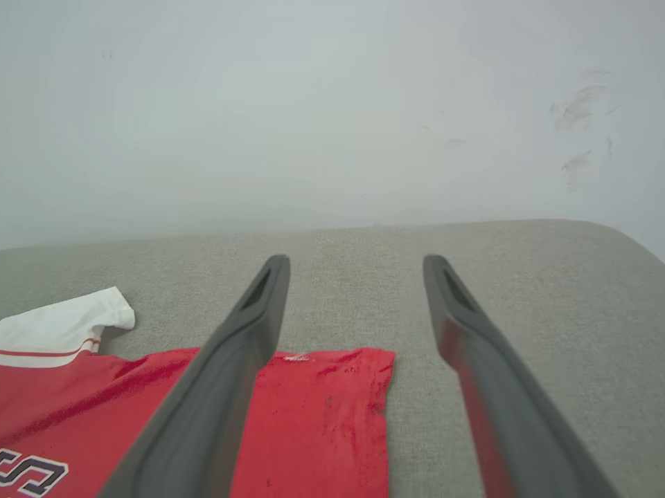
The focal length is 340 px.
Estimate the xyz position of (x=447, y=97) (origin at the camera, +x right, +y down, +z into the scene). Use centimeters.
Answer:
(18.3, -24.3, 52.7)

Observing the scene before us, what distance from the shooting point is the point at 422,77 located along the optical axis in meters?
0.517

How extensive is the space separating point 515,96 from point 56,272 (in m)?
0.723

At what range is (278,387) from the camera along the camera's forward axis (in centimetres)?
26.3

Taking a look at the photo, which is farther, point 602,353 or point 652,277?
point 652,277

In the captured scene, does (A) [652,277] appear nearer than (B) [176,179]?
Yes

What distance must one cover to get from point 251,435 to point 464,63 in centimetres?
55.2

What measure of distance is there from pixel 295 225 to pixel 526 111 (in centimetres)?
45.4

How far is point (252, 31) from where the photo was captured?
51.0 cm

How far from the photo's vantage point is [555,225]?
44.4 cm

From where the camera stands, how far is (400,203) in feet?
2.088

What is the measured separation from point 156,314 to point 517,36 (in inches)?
23.73

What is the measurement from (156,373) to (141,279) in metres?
0.178

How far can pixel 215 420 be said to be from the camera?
6.2 centimetres

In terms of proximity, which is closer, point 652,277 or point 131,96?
point 652,277

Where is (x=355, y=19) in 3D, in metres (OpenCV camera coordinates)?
(0.033, -0.337, 0.486)

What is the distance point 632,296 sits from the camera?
31.2 cm

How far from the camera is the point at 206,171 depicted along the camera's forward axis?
0.643 m

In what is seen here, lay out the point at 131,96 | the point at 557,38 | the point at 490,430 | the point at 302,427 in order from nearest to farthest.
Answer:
the point at 490,430, the point at 302,427, the point at 557,38, the point at 131,96

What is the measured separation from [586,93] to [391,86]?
30.8 centimetres

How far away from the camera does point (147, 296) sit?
39.6cm

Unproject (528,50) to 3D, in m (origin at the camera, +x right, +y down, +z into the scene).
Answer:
(0.293, -0.297, 0.478)

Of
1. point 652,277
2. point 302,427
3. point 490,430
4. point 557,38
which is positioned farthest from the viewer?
point 557,38
